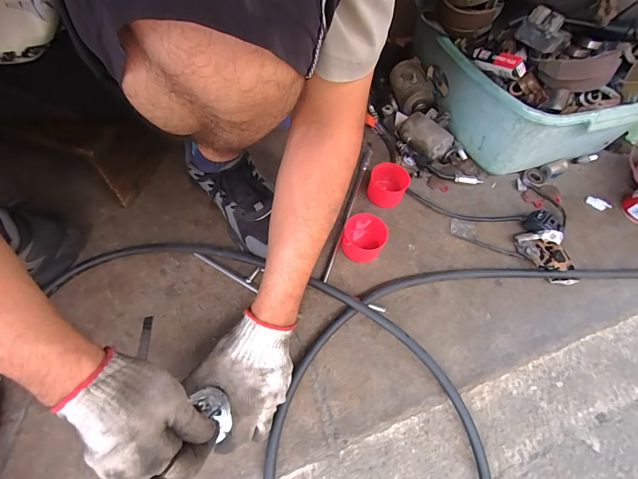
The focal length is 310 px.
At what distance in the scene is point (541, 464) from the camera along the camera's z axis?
1.337 ft

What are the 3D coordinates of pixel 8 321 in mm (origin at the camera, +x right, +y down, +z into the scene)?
(-230, 61, 234)

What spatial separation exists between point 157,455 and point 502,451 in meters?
0.415

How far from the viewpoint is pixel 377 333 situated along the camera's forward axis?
455 millimetres

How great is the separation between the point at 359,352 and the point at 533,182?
1.612 feet

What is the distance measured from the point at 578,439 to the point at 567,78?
0.522 meters

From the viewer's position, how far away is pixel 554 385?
449 millimetres

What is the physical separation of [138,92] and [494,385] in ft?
1.730

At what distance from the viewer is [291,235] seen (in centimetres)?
34.8

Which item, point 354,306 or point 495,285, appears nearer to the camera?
point 354,306

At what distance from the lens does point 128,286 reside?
0.475 metres

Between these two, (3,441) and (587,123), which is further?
(587,123)

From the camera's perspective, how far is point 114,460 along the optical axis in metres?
0.248

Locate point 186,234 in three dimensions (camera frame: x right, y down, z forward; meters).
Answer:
(-0.219, -0.009, 0.520)

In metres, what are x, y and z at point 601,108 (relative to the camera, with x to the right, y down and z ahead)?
(0.441, -0.205, 0.492)

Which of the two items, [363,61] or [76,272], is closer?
[363,61]

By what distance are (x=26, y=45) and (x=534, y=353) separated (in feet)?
2.121

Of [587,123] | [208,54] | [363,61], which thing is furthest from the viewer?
[587,123]

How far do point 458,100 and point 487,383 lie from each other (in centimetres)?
48.7

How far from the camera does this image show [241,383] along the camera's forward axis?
33.8cm

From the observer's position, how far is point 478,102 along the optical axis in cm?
55.9

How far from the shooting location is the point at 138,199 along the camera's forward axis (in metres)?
0.555

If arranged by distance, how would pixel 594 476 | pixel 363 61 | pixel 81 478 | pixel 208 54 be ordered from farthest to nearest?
pixel 594 476 > pixel 81 478 > pixel 363 61 > pixel 208 54
